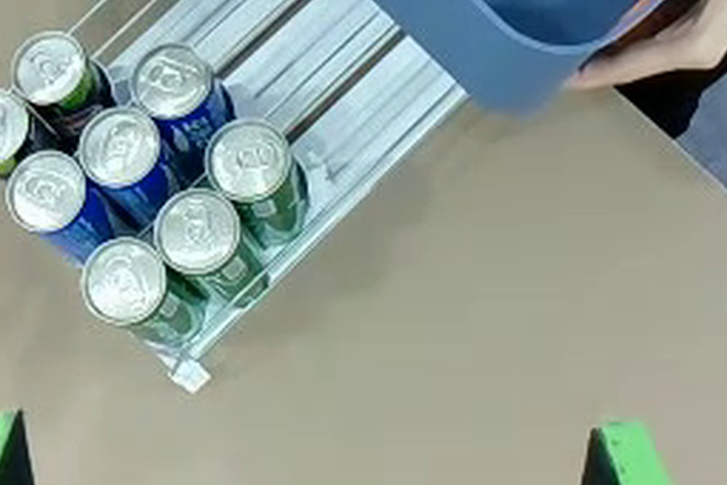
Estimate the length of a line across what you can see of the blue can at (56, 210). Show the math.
True span ~ 4.6 cm
Edges: (31, 231), (89, 184)
Span in pixels = sqrt((89 - 31)**2 + (231 - 184)**2) = 75 px
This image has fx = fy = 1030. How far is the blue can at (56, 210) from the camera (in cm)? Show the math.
Depth = focal length * true span / span in pixels = 1030 * 4.6 / 75 = 63.2 cm
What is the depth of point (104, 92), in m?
0.70
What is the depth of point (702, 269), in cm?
70.1
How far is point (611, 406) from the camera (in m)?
0.68
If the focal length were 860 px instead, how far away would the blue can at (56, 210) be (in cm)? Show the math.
Depth = focal length * true span / span in pixels = 860 * 4.6 / 75 = 52.7 cm
